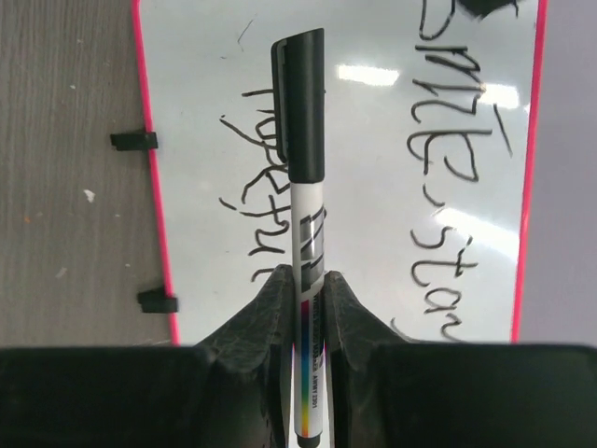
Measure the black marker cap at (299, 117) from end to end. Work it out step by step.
Real size ≈ 3.9 cm
Edges: (297, 34), (302, 182)
Size in pixels = √((302 - 297)² + (182 - 34)²) = 148 px
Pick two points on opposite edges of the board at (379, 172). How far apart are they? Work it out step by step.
Real size ≈ 29.6 cm
Edges: (152, 172), (531, 172)
Size in pixels = 531 - 152 = 379 px
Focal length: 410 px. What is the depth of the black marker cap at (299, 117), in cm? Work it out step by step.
Depth = focal length · real size / size in pixels = 410 · 3.9 / 148 = 10.8 cm
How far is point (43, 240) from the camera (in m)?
0.30
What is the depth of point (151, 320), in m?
0.37
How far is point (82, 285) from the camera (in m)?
0.33
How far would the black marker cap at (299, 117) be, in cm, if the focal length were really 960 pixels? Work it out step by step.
Depth = focal length · real size / size in pixels = 960 · 3.9 / 148 = 25.3 cm
